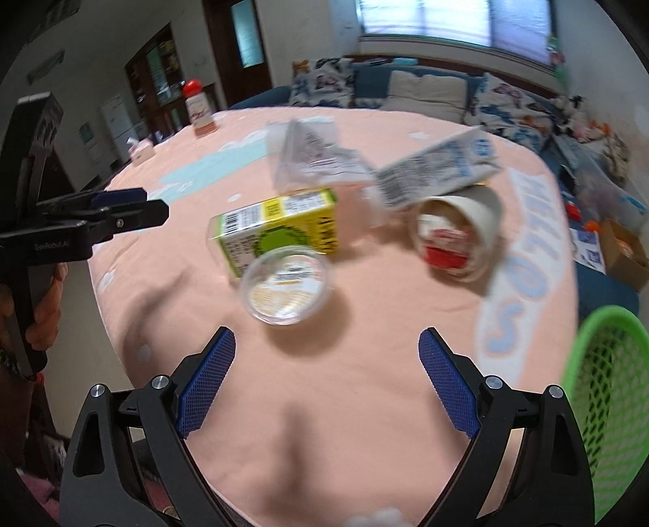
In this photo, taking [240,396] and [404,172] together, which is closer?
[240,396]

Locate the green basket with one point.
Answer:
[600, 405]

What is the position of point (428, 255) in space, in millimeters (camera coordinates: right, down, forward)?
(84, -5, 195)

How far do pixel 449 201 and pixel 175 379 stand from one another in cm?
19.5

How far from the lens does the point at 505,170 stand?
31.5 centimetres

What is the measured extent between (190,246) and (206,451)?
229 mm

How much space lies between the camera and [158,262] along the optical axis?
0.262 metres

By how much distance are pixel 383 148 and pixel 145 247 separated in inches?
15.87

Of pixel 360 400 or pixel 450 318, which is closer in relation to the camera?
pixel 360 400

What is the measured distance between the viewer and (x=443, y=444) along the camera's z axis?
0.113 metres

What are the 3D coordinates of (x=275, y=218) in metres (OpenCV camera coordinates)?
(-0.041, -0.034, 0.193)

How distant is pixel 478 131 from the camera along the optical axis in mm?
148

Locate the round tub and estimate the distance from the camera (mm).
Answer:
[286, 281], 177 mm

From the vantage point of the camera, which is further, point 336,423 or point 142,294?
point 142,294

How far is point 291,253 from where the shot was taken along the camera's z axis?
0.195 metres

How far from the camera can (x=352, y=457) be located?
118 millimetres

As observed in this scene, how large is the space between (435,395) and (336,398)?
0.066m

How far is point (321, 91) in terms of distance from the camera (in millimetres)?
1666

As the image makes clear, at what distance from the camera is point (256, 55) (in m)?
2.112
